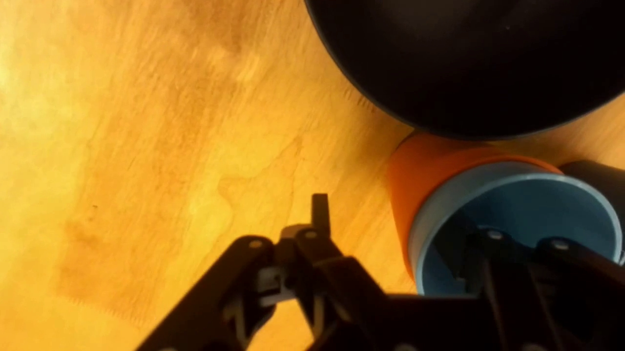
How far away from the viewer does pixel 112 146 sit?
0.723 feet

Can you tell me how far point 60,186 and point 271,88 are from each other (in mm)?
150

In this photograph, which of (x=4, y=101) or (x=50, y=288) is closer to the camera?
(x=4, y=101)

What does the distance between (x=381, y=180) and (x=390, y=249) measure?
2.15 inches

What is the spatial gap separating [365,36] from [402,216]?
0.306ft

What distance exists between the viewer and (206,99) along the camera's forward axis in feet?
0.694

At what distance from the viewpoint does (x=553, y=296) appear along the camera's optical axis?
0.116m

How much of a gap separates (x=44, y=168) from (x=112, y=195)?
0.043 meters

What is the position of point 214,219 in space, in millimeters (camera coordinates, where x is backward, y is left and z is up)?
(-241, 67, -28)

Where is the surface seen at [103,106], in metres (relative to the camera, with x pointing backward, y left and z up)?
(-0.211, 0.124, 0.042)

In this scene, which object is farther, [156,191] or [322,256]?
[156,191]

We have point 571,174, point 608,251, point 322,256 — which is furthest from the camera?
point 571,174

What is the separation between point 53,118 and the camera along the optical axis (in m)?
0.213

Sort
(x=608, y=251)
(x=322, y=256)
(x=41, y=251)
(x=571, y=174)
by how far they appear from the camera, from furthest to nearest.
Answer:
(x=41, y=251) > (x=571, y=174) > (x=608, y=251) > (x=322, y=256)

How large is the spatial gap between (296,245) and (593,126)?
216mm

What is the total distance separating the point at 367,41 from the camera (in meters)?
0.182

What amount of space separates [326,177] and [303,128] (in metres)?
0.036

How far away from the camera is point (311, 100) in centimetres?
21.3

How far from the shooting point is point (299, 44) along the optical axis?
0.201 meters

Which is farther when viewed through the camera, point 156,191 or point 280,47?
point 156,191

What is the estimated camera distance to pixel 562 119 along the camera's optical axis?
0.154m

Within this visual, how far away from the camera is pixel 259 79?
0.682 ft

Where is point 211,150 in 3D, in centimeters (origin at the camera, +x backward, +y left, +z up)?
(-22.3, 6.4, 1.7)
